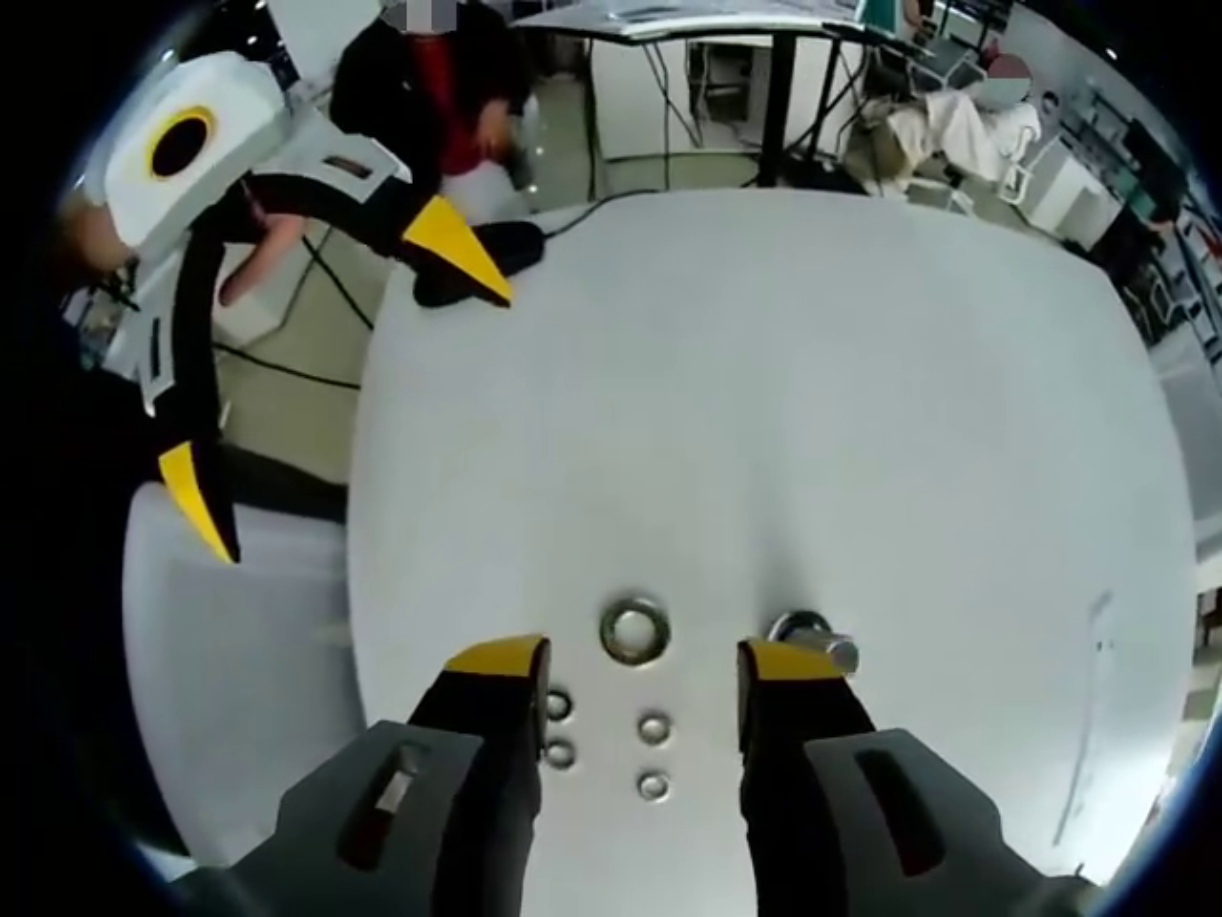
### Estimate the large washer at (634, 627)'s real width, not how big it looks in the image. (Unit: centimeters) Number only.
3.4

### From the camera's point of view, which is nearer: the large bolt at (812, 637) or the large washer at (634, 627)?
large bolt

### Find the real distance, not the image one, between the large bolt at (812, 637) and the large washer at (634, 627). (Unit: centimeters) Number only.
8.7

